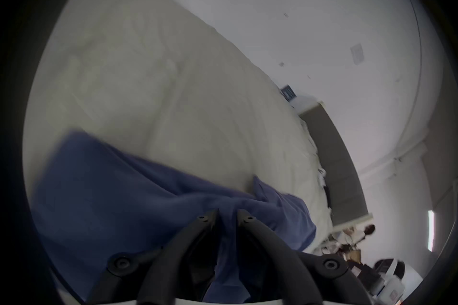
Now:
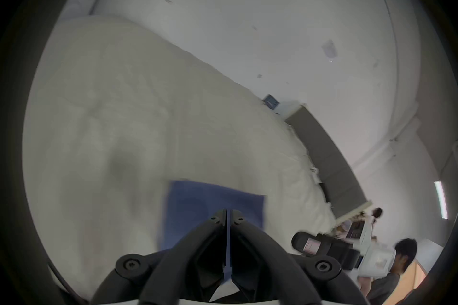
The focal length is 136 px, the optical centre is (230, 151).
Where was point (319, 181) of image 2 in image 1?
[324, 184]
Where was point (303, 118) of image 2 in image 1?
[317, 117]
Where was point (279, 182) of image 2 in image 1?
[292, 176]
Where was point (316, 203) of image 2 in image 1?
[320, 207]
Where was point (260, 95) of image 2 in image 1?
[278, 84]
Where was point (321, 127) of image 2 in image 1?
[335, 129]
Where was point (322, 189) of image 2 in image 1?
[325, 193]
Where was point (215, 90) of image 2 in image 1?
[235, 60]
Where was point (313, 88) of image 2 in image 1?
[332, 89]
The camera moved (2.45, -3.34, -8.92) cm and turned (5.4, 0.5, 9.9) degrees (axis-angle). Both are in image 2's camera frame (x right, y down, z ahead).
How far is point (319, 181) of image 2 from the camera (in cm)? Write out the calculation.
In image 1: (324, 184)
Lens distortion: too large to triangulate
Depth by eye: about 90.4 cm
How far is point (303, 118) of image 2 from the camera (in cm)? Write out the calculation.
In image 1: (317, 117)
Lens distortion: too large to triangulate
Depth by eye: about 127.9 cm
